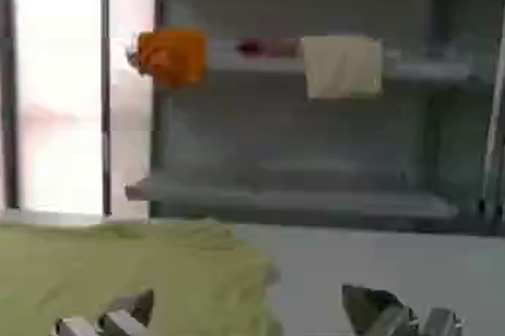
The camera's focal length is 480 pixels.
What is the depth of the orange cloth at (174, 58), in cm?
128.7
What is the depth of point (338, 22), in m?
1.572
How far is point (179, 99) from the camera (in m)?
1.645
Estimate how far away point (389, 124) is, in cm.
159.3
